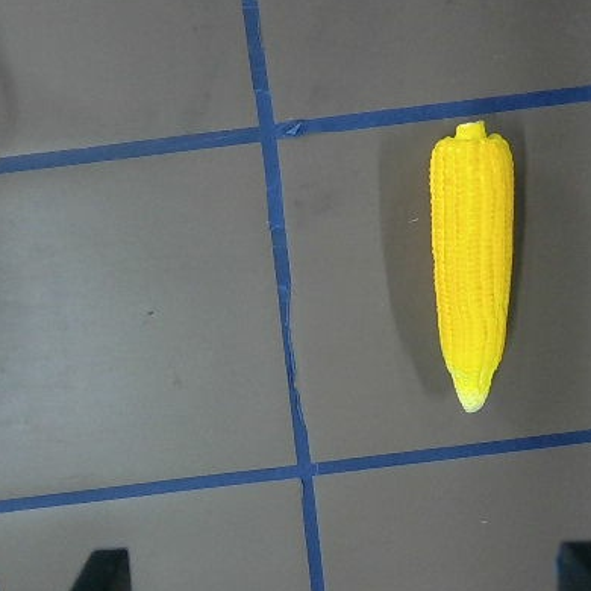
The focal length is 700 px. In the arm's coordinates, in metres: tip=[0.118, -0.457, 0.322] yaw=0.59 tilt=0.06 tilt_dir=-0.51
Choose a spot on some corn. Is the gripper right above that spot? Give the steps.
Corn: pixel (472, 162)
Spot straight below the gripper: (295, 317)
Offset right in the picture ≈ 0.105 m
Offset up in the picture ≈ 0.099 m
Picture right, in the arm's axes = (cos(yaw), sin(yaw)) = (cos(0.59), sin(0.59)) = (0.831, 0.556)
Picture up, in the arm's axes = (-sin(yaw), cos(yaw)) = (-0.556, 0.831)
Move = offset right * picture right + offset up * picture up = 0.105 * (0.831, 0.556) + 0.099 * (-0.556, 0.831) = (0.032, 0.141) m
Goal = tip + move = (0.118, -0.457) + (0.032, 0.141) = (0.150, -0.316) m
Length of the move = sqrt(0.032^2 + 0.141^2) = 0.145 m
Lined up (within 0.02 m)? 0.145 >= 0.02, so no
